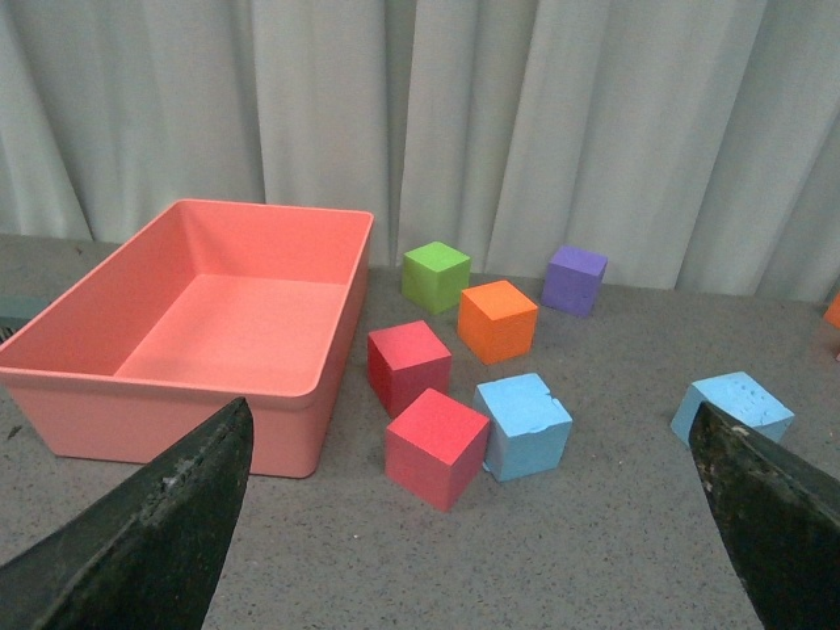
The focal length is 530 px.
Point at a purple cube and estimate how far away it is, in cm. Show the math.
Location: (575, 269)
Edge pixels: (563, 310), (582, 250)
Size in pixels = sqrt((582 - 563)^2 + (310 - 250)^2) = 63 px
Real size: about 7.9 cm
Distance from the camera = focal length * real size / size in pixels = 530 * 7.9 / 63 = 66.5 cm
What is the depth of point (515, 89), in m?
0.613
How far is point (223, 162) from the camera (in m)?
0.669
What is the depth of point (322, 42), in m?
0.580
